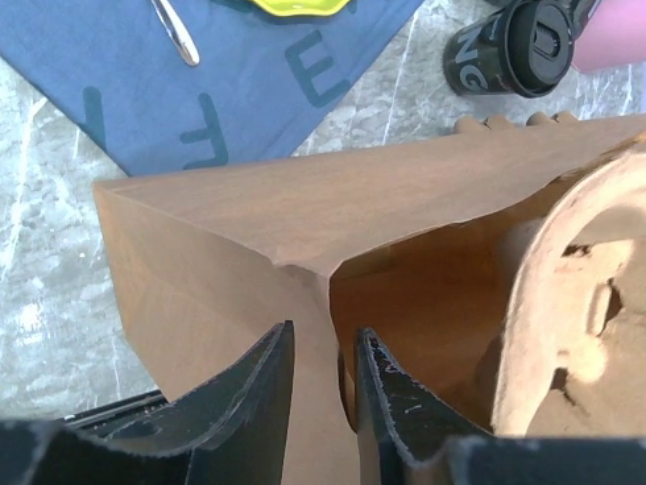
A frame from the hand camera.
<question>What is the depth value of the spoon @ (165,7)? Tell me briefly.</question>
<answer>Roughly 38.5 cm from the viewpoint.</answer>
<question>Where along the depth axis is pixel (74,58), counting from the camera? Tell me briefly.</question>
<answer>35.7 cm.</answer>
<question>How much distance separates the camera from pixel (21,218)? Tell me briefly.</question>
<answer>35.7 cm or so.</answer>
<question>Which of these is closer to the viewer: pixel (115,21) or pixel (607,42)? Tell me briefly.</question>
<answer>I'd say pixel (115,21).</answer>
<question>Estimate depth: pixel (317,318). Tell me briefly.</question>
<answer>14.2 cm or so.</answer>
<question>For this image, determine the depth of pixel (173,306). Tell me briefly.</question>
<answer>It's about 27.6 cm away.</answer>
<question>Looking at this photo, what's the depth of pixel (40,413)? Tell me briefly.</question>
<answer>It's 37.5 cm away.</answer>
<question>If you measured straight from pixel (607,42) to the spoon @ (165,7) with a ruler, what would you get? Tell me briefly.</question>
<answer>Just about 48.4 cm.</answer>
